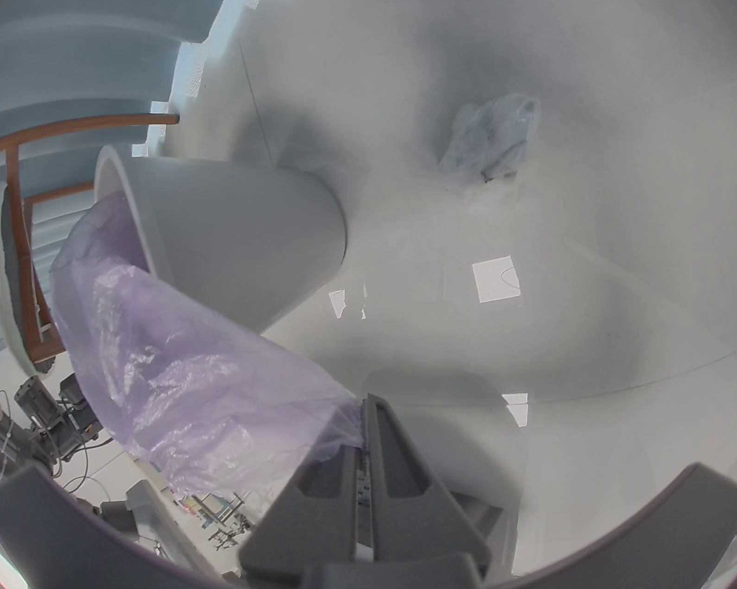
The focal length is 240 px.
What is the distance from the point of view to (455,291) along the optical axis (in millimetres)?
276

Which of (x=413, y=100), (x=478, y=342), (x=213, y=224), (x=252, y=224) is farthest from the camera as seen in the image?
(x=478, y=342)

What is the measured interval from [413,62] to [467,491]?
2.366 ft

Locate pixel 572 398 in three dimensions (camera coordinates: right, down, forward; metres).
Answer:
(0.275, 0.144, 0.251)

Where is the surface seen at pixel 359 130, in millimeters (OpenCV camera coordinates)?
(-10, -198, 254)

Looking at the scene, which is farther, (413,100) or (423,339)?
(423,339)

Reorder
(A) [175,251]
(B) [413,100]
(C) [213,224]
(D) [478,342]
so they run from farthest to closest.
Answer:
1. (D) [478,342]
2. (B) [413,100]
3. (C) [213,224]
4. (A) [175,251]

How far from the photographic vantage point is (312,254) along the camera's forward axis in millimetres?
248

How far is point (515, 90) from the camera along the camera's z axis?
0.560 feet

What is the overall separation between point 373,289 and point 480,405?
23.1cm

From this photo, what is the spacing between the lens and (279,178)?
0.230 m

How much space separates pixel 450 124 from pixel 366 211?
14.0cm

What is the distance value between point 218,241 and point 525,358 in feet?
1.118

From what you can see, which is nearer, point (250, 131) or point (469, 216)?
point (469, 216)

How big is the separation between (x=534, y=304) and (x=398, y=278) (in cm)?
16.5

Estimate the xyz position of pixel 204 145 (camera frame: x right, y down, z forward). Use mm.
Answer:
(-335, -299, 377)

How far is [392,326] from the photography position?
1.083ft

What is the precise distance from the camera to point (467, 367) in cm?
30.3

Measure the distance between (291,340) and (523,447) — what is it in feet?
1.448

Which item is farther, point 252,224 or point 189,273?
point 252,224

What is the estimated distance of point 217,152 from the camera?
0.366 meters

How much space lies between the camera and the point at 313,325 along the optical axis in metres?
0.394

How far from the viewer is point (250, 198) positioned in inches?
6.92
